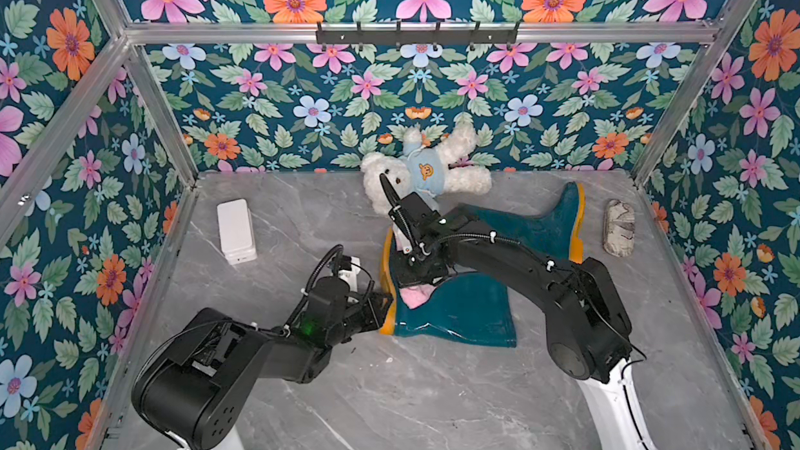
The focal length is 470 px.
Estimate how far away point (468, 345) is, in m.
0.937
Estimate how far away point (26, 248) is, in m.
0.740
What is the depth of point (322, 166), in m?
1.237
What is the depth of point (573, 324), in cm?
55.2
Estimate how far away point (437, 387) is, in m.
0.883
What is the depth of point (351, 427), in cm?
83.8
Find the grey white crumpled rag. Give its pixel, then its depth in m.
(618, 224), 1.076 m
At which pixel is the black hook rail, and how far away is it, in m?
(438, 35), 0.935 m
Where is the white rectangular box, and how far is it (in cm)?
(235, 218), 107.5 cm
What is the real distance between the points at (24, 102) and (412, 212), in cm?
62.5
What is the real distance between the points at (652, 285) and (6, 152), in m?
1.200
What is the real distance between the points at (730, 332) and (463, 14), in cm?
83.5
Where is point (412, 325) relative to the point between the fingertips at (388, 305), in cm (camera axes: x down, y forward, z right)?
3.3, -3.0, 4.6
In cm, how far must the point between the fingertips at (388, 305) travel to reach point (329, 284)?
20.4
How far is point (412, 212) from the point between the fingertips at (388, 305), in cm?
24.4
